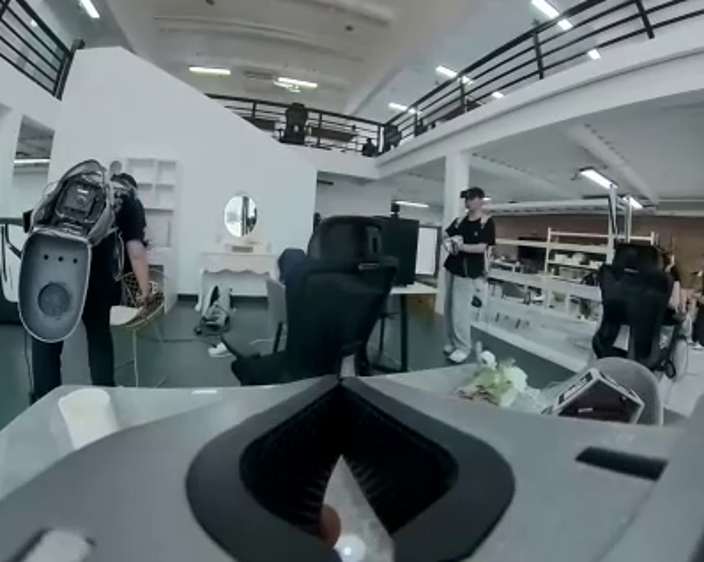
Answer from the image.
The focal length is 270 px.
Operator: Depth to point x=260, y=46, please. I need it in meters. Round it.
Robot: 4.7 m
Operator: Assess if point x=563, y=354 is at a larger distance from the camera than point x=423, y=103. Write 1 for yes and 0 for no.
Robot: 0
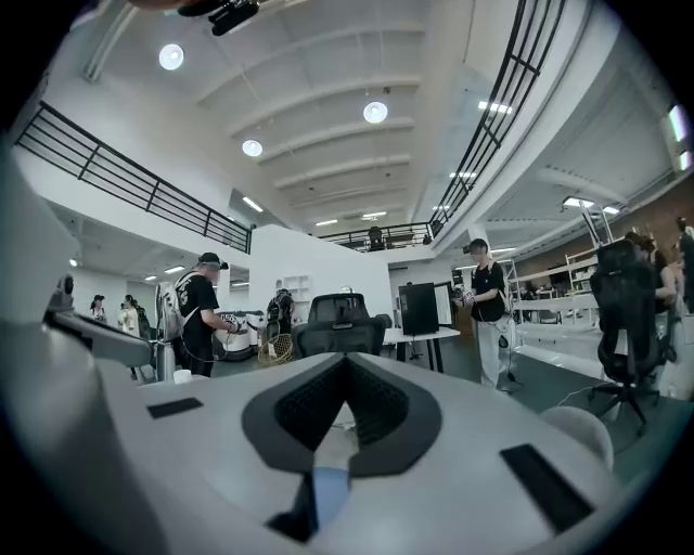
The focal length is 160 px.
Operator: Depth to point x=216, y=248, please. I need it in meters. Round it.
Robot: 3.4 m
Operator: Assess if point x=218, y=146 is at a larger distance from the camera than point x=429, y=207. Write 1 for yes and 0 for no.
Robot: 0
